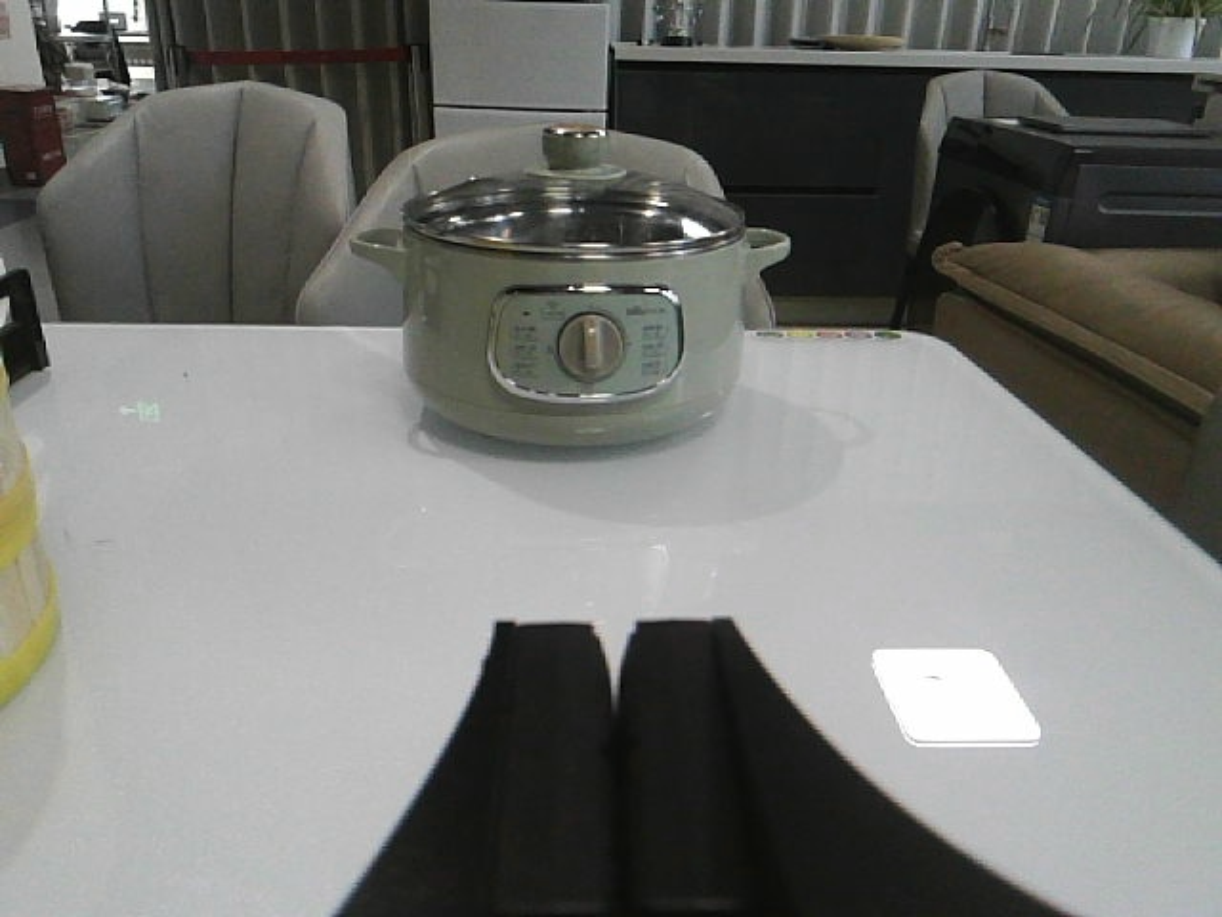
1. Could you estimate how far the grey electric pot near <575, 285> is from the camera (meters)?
0.557m
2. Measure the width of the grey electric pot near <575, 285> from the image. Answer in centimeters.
25.1cm
